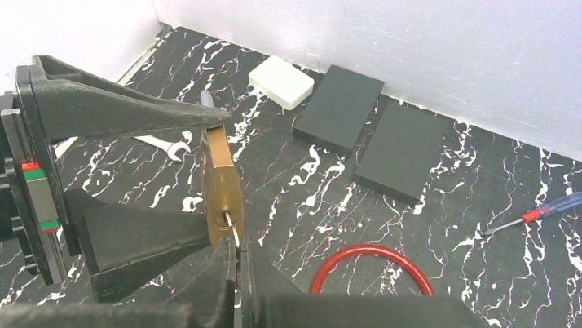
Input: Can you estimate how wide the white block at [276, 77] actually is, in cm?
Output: Width-wise, the white block at [276, 77] comes in at 7.6 cm.
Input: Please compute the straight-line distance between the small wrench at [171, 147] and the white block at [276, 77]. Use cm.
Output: Going straight from the small wrench at [171, 147] to the white block at [276, 77] covers 22.6 cm.
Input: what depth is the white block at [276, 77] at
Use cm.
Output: The range from the camera to the white block at [276, 77] is 63.7 cm.
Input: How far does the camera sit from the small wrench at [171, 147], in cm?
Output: In this image, the depth of the small wrench at [171, 147] is roughly 60.4 cm.
